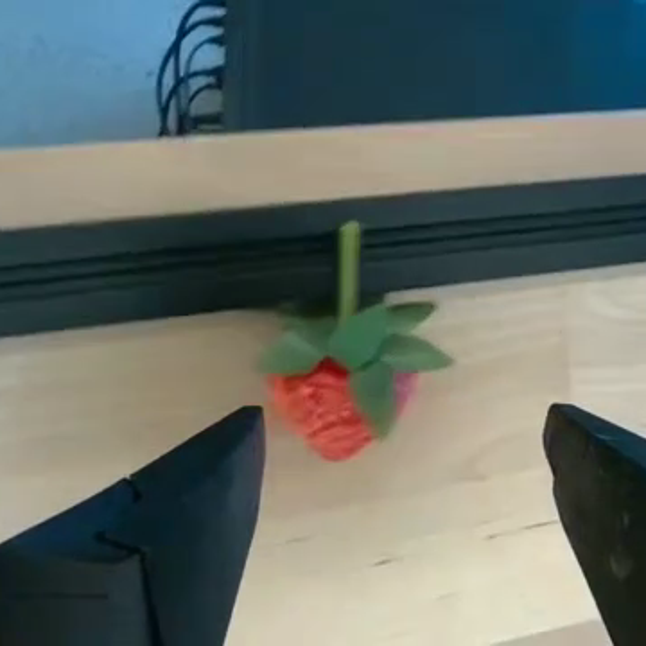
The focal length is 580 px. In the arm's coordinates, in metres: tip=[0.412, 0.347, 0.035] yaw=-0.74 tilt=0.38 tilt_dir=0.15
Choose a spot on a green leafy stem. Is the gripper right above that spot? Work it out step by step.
Green leafy stem: pixel (365, 334)
Where the gripper would land: (376, 420)
Error right in the image ≈ -0.001 m
Error up in the image ≈ 0.018 m
Image right, in the arm's axes = (cos(yaw), sin(yaw)) = (cos(-0.74), sin(-0.74)) = (0.738, -0.674)
Image up, in the arm's axes = (-sin(yaw), cos(yaw)) = (0.674, 0.738)
Move = error right × image right + error up × image up = -0.001 × (0.738, -0.674) + 0.018 × (0.674, 0.738) = (0.011, 0.014) m
New position = tip + move = (0.412, 0.347) + (0.011, 0.014) = (0.423, 0.361) m
Length of the move = √(0.011² + 0.014²) = 0.018 m
Lined up (within 0.02 m)? 0.018 < 0.02, so yes
